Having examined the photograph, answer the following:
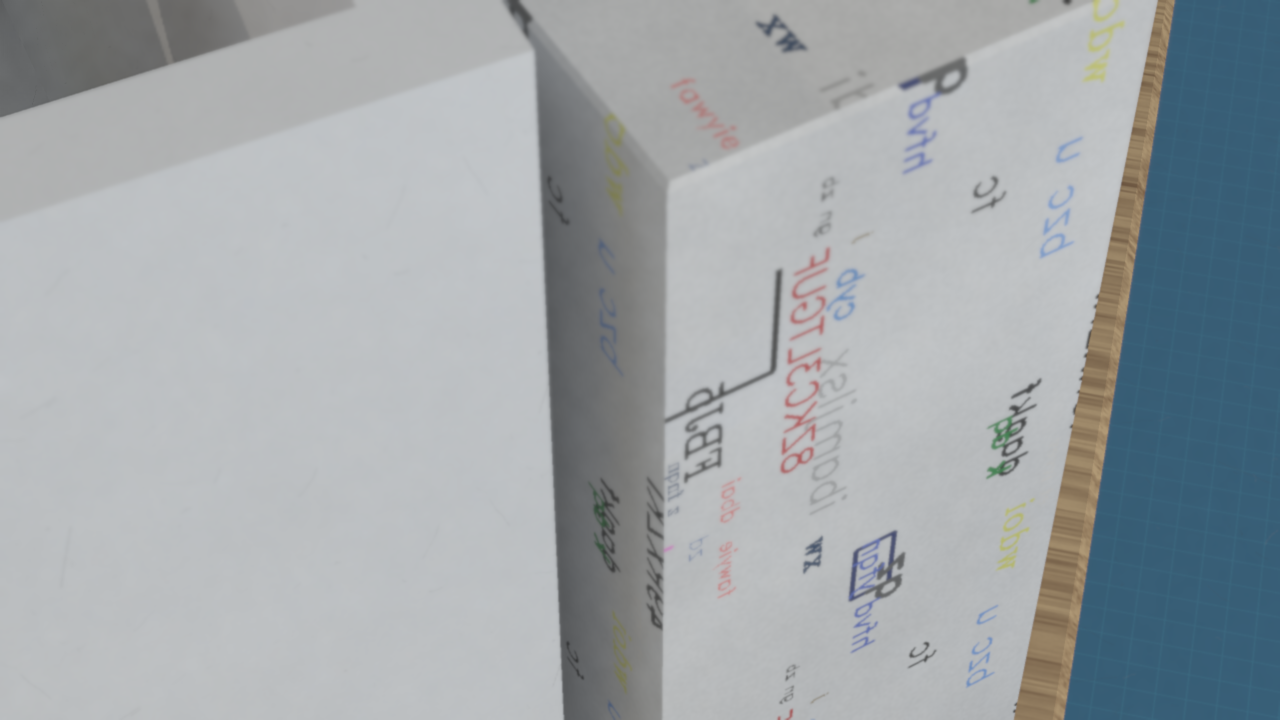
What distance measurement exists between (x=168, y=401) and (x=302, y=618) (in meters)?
0.048

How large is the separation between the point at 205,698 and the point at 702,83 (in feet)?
0.326

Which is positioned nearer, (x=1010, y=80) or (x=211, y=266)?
(x=211, y=266)

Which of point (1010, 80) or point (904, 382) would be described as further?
point (904, 382)

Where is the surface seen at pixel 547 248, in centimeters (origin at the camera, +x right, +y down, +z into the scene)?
(-1.1, -1.4, 31.8)

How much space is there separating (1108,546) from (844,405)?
988mm

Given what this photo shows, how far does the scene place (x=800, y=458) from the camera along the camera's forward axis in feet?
1.073

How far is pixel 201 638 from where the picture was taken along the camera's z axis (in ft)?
1.014

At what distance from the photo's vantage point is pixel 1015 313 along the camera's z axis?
1.085ft

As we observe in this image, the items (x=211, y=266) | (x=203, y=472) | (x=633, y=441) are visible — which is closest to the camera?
(x=211, y=266)

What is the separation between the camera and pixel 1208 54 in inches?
59.73

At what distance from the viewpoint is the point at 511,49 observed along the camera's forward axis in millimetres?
264

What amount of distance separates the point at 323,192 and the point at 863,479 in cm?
10.2

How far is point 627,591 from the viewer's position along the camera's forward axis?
0.345 meters

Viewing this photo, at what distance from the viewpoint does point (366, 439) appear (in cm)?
29.6

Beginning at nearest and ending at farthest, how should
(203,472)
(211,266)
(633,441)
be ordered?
(211,266), (203,472), (633,441)

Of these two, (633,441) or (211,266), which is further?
(633,441)

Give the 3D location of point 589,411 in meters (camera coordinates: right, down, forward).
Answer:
(-0.006, 0.007, 0.329)

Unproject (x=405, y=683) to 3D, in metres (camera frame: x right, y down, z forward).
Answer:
(-0.030, 0.042, 0.336)

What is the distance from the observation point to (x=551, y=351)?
0.333 meters

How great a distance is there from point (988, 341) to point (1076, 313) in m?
0.015

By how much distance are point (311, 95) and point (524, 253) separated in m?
0.036

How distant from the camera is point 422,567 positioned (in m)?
0.319
